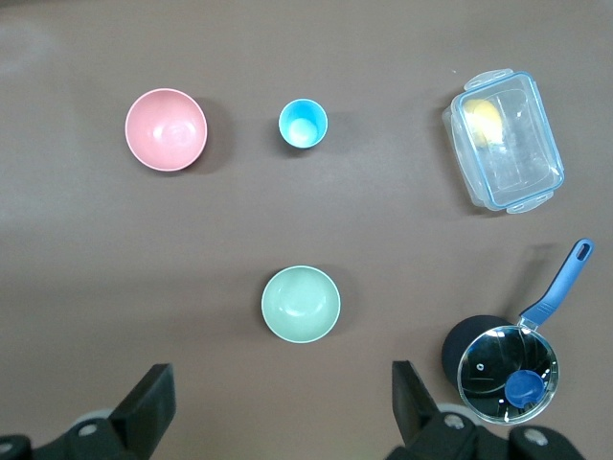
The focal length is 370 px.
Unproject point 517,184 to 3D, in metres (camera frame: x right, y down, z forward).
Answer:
(0.364, -0.082, 0.641)

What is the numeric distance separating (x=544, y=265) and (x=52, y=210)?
2.989ft

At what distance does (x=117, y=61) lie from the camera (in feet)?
2.15

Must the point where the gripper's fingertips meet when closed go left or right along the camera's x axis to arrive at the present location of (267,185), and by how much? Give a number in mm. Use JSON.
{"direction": "left", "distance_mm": 63}

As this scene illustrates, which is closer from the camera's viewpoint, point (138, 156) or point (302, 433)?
point (138, 156)

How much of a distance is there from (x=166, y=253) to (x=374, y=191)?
15.57 inches

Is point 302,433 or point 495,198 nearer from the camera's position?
point 495,198

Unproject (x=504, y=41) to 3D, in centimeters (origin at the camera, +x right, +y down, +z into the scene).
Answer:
(34.9, -33.9, 65.5)

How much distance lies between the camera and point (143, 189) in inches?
26.34

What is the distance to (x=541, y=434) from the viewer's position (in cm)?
9.4

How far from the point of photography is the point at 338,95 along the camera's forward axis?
25.98 inches

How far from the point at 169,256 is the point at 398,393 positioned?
613mm

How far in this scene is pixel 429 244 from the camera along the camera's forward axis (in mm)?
678

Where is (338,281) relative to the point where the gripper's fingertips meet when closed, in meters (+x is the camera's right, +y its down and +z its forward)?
(0.065, 0.032, 0.519)

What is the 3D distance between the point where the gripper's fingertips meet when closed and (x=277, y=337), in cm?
54.5

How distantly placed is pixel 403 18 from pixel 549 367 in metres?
0.65

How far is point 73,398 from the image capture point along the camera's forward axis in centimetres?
69.3

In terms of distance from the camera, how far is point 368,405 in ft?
2.29

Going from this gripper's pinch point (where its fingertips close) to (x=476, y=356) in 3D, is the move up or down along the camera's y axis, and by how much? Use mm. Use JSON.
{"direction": "down", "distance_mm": 144}

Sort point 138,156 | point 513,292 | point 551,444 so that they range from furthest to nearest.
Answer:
point 513,292 → point 138,156 → point 551,444

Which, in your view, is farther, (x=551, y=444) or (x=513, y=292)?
(x=513, y=292)

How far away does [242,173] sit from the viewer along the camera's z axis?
2.194 feet

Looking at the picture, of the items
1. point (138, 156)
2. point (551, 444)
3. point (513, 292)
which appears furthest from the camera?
point (513, 292)

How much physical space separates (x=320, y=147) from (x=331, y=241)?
0.565ft

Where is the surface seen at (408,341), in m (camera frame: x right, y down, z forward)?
(0.186, 0.205, 0.690)

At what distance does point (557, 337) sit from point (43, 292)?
96.4 cm

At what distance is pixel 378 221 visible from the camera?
675mm
